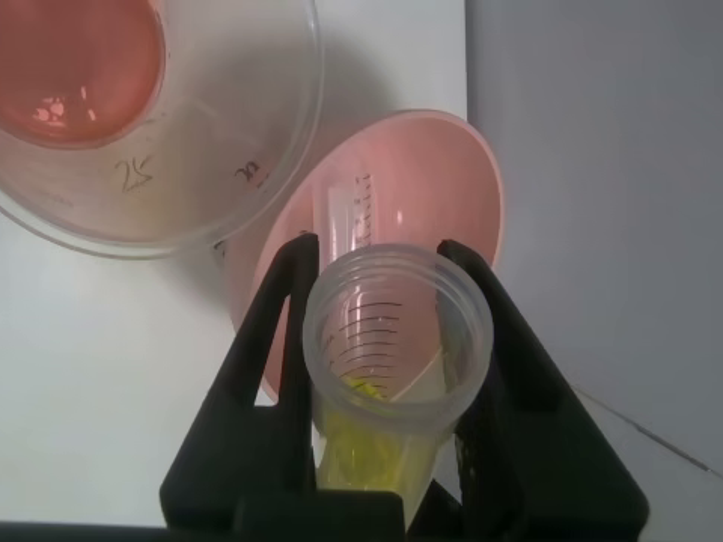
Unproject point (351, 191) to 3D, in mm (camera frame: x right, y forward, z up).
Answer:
(-5, 252, 41)

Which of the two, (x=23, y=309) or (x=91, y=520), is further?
(x=91, y=520)

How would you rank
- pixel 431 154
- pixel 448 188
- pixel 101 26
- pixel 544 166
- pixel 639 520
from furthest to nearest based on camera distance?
pixel 544 166 > pixel 448 188 > pixel 431 154 > pixel 101 26 > pixel 639 520

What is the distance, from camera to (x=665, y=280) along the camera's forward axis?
27.8 centimetres

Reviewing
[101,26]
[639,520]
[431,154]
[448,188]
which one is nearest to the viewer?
[639,520]

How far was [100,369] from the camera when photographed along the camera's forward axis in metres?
0.225

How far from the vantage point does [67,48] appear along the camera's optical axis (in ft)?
0.546

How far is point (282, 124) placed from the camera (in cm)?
23.6

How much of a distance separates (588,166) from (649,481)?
0.819 ft

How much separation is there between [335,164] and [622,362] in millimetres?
260

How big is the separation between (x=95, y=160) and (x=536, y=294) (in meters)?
0.297

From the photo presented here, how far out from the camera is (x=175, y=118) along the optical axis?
0.202 meters

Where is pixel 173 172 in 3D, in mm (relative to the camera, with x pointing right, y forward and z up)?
(-83, 211, 43)

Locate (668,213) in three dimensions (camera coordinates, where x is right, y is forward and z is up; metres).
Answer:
(0.156, 0.257, 0.030)

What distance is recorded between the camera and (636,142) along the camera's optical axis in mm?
250

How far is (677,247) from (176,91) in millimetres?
256

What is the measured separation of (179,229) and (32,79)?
83 mm

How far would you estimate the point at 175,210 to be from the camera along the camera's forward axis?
0.219 metres

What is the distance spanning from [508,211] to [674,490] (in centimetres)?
23.2

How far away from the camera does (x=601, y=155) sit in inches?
10.56

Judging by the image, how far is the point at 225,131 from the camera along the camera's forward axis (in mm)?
219

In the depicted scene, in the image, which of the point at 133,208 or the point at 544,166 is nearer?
the point at 133,208

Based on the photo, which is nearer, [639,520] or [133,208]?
[639,520]
